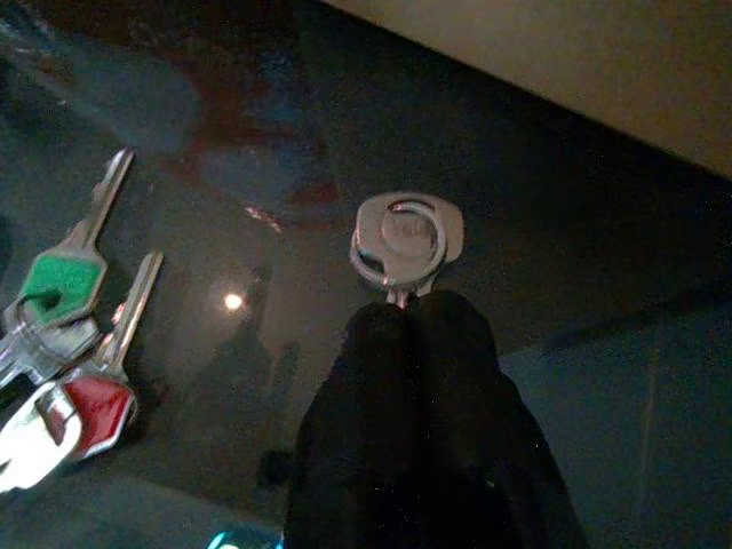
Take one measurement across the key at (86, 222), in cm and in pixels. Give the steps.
Actual size: about 5.3 cm
Endpoints: (46, 324), (113, 157)
Size in pixels = sqrt((113 - 46)^2 + (324 - 157)^2) = 180 px
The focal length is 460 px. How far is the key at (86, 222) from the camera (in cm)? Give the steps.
Distance from the camera = focal length * actual size / size in pixels = 460 * 5.3 / 180 = 13.5 cm
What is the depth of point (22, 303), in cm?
12.4
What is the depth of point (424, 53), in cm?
14.3
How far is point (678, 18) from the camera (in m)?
0.09
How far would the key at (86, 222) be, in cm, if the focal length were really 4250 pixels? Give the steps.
Distance from the camera = focal length * actual size / size in pixels = 4250 * 5.3 / 180 = 125.1 cm
